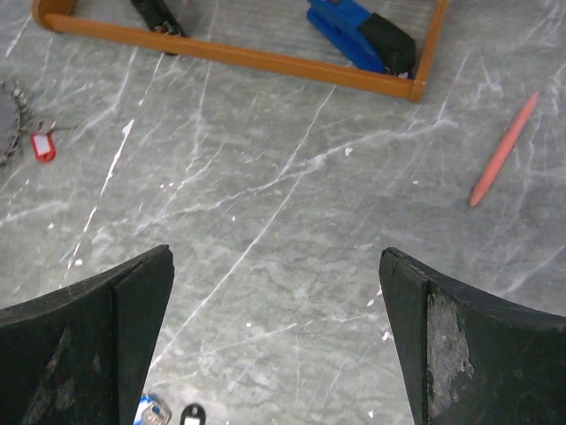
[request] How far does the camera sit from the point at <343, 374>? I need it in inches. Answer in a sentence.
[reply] From where the picture was taken, the point at <343, 374> is about 12.4 in away.
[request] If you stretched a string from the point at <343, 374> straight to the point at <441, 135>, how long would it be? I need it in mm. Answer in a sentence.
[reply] The distance separating the point at <343, 374> and the point at <441, 135> is roughly 259 mm.
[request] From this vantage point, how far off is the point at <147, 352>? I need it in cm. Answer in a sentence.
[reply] The range from the camera to the point at <147, 352> is 12.0 cm.
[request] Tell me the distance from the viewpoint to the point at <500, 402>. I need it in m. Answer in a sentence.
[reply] Relative to the camera, the point at <500, 402> sits at a depth of 0.068 m.
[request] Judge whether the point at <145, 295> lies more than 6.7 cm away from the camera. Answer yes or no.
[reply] yes
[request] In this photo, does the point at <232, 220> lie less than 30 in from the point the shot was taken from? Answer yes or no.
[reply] yes
